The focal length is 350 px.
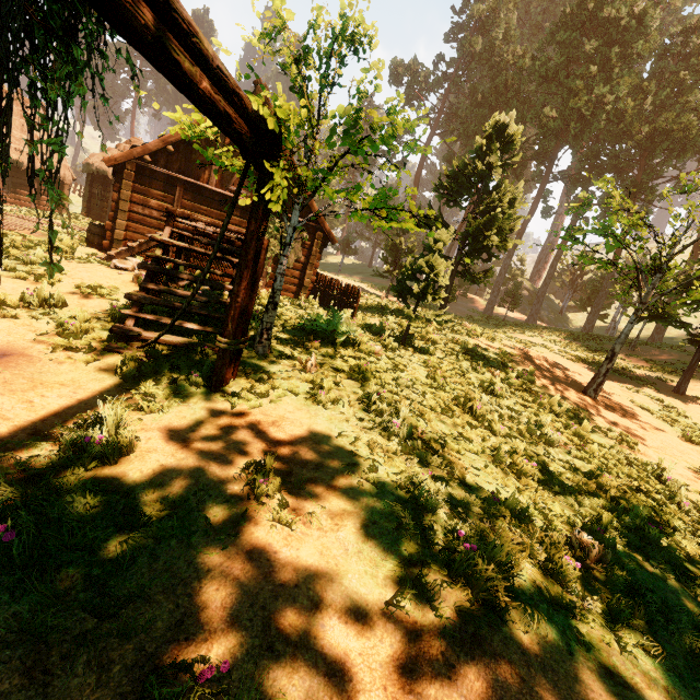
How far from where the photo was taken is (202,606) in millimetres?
2225

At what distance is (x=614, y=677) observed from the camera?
2.49m

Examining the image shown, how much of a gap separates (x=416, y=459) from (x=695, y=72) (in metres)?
40.7

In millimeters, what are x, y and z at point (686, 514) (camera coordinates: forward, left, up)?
(5977, -5743, -2811)

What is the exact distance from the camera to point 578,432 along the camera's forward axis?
793cm

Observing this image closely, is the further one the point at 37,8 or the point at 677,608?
the point at 677,608

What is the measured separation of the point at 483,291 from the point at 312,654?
61257 mm

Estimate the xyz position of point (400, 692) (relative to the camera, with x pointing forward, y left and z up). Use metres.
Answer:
(2.07, -0.30, -2.03)

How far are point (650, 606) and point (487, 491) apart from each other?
5.37 ft

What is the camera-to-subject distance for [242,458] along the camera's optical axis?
143 inches

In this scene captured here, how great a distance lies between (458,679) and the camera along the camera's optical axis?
7.22 feet

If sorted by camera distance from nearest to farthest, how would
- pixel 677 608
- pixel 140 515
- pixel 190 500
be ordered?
1. pixel 140 515
2. pixel 190 500
3. pixel 677 608

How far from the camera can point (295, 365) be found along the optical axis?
20.5ft

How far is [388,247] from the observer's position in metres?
27.3

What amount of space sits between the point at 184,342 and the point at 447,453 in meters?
4.51

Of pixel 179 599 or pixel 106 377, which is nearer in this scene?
pixel 179 599

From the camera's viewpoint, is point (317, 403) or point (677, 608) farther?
point (317, 403)

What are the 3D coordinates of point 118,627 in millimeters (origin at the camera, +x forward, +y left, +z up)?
(2031, 1343, -1609)

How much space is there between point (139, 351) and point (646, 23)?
3995 centimetres

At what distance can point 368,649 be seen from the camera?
2.24 m

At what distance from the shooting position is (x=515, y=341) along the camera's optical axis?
17141 mm

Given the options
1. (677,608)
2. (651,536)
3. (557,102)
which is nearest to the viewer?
(677,608)

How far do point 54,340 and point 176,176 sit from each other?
11161 millimetres
